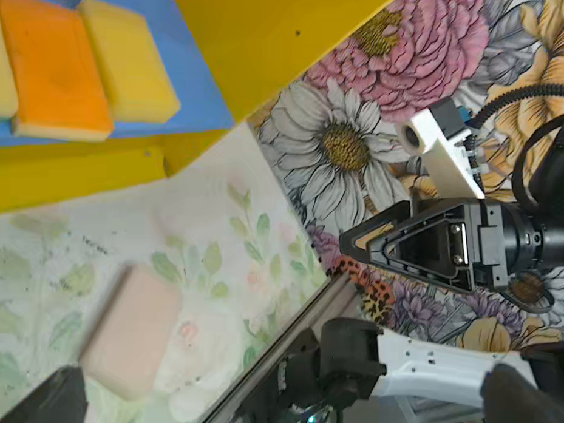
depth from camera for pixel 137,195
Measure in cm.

Pixel 137,195 sits about 54.0 cm away.

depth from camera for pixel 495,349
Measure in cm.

Pixel 495,349 sits about 78.6 cm away.

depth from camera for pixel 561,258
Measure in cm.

Pixel 561,258 sits about 35.5 cm away.

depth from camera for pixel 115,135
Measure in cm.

Pixel 115,135 sits about 36.7 cm away.

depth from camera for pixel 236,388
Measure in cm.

Pixel 236,388 sits about 54.6 cm away.

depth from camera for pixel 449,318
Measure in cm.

Pixel 449,318 sits about 81.4 cm away.

